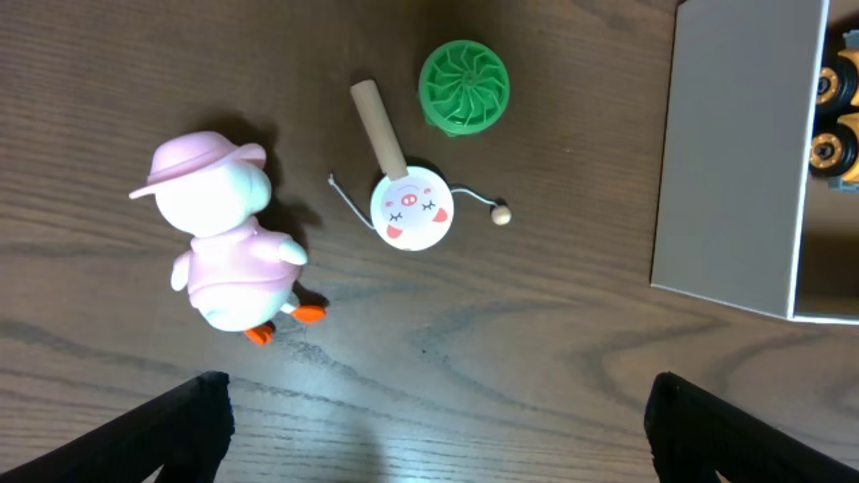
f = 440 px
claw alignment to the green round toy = Right by 18 mm and up by 43 mm
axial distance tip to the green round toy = 182 mm
